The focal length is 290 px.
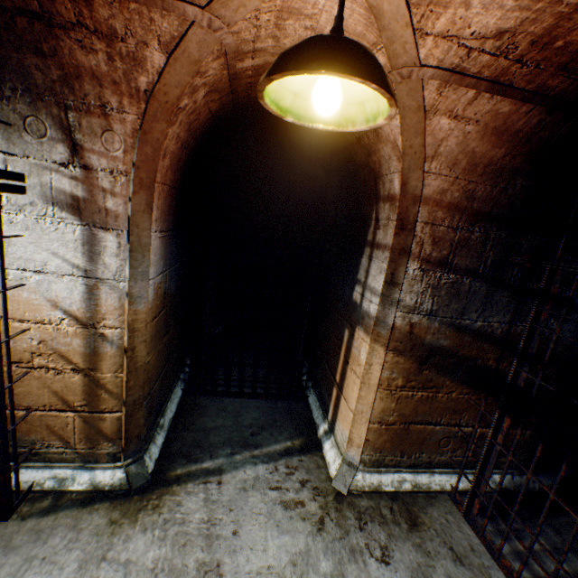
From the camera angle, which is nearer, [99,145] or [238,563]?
[99,145]

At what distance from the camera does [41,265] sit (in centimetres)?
180

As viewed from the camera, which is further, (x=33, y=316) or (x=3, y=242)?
(x=33, y=316)

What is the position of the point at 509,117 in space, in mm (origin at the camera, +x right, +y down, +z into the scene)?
(1247, -966, 1632)

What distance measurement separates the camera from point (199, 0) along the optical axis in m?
1.22

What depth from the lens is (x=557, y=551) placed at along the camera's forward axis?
223 cm

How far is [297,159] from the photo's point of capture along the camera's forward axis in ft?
13.2

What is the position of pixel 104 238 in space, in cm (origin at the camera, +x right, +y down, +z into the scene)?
(-116, -31, 181)

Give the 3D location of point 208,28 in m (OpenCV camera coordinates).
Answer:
(-0.37, -1.19, 1.32)

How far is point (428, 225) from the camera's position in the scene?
2.05 m

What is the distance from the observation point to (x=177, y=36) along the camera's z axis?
4.42 ft

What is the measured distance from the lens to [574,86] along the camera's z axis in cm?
145

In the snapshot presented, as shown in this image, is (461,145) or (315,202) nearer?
(461,145)

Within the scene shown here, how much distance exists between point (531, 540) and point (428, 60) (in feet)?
9.47

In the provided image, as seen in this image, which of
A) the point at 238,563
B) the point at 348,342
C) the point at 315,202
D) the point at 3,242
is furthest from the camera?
the point at 315,202

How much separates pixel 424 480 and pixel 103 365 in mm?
2827

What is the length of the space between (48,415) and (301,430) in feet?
7.26

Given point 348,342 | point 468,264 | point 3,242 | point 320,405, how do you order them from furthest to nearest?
point 320,405, point 348,342, point 468,264, point 3,242

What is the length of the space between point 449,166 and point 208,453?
118 inches

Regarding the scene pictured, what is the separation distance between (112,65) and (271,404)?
10.8 feet

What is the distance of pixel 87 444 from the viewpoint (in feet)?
6.99

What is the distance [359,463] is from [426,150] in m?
2.51

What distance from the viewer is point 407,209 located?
80.1 inches
